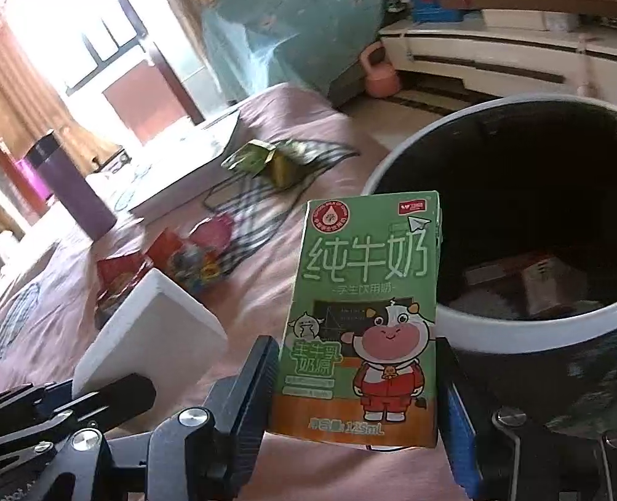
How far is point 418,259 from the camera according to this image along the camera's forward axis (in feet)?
0.36

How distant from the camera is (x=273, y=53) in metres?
1.43

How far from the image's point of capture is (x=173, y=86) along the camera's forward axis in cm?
231.6

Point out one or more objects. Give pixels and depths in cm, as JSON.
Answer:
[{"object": "block", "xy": [157, 335], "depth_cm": 15.3}]

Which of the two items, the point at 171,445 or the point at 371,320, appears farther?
the point at 371,320

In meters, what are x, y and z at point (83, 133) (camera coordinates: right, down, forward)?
(-2.298, -1.154, 3.214)

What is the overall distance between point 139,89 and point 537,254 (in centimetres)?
382.9

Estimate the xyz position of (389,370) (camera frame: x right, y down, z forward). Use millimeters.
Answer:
(21, 32, 95)

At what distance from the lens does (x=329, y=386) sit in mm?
99

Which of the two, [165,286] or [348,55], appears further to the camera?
[348,55]

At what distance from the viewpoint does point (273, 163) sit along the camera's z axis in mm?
330

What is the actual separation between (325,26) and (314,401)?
167.5 cm

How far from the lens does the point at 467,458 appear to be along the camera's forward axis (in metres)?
0.07

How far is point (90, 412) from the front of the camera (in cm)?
13.3

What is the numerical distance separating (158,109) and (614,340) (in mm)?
3903

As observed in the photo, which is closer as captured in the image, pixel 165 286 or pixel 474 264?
pixel 165 286

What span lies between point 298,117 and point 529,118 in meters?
0.34

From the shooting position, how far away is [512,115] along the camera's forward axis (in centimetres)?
24.0
